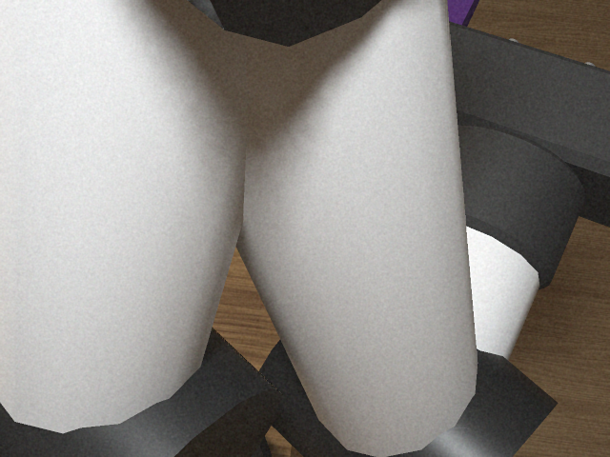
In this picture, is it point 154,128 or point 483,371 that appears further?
point 483,371

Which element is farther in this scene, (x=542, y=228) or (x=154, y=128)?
(x=542, y=228)

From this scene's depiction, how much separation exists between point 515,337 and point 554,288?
1.034 m

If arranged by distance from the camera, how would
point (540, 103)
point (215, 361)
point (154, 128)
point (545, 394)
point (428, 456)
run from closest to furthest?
point (154, 128)
point (215, 361)
point (428, 456)
point (545, 394)
point (540, 103)

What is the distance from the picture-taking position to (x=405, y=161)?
19.5cm

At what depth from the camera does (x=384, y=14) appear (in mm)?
161

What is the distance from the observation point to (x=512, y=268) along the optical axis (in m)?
0.359

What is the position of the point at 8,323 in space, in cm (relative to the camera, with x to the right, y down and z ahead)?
(-7.1, 2.3, 21.9)

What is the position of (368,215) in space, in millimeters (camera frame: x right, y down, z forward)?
(14, -3, 203)

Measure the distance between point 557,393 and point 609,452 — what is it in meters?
0.103

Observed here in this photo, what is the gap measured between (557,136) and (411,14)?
0.221 meters

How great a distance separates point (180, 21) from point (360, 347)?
132 millimetres

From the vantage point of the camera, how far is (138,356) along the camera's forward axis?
221mm

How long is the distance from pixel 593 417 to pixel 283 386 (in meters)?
1.036

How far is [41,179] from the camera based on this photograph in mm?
176

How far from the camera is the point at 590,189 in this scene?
38.5cm

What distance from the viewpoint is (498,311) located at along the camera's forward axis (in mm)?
354

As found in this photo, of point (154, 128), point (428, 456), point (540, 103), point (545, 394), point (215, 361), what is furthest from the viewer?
point (540, 103)

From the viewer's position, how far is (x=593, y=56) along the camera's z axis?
5.090 ft

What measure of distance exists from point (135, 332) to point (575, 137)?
22.7 centimetres

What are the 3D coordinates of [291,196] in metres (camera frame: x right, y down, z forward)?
(-0.003, -0.007, 0.194)

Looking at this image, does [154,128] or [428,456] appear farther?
[428,456]

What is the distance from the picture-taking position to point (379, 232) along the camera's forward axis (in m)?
0.210
